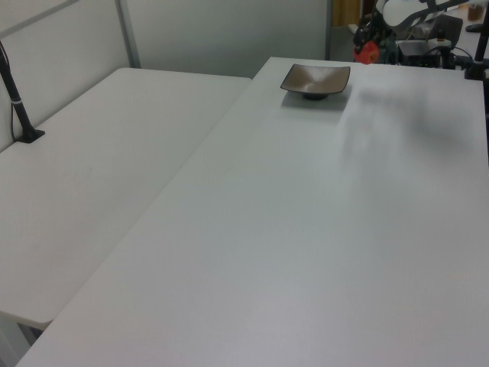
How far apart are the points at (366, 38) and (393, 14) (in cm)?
25.4
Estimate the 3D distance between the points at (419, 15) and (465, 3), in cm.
11.0
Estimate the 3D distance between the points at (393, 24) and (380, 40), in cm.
28.7
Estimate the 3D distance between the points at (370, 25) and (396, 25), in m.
0.208
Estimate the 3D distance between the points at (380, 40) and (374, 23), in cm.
12.2
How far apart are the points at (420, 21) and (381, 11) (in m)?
0.153
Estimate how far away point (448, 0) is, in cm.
107.3
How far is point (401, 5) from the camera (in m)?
1.165
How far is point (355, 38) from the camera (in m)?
1.446
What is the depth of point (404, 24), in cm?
118.8
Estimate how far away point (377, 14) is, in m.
1.367
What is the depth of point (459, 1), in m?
1.058
